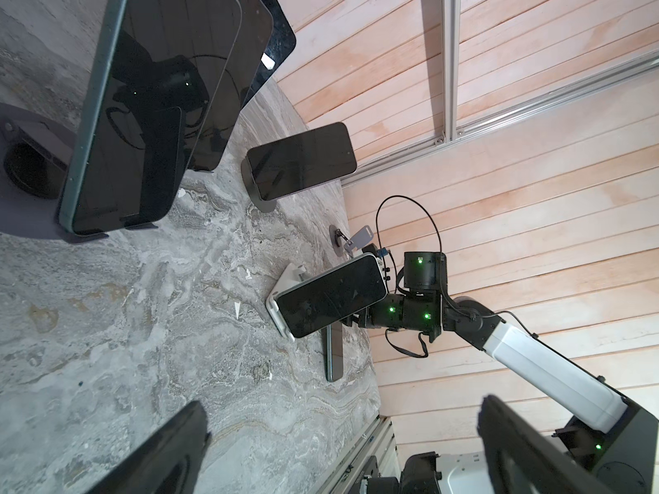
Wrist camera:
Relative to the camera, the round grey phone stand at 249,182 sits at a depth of 16.2 inches.
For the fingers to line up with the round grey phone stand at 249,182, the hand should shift 5.2 inches left.
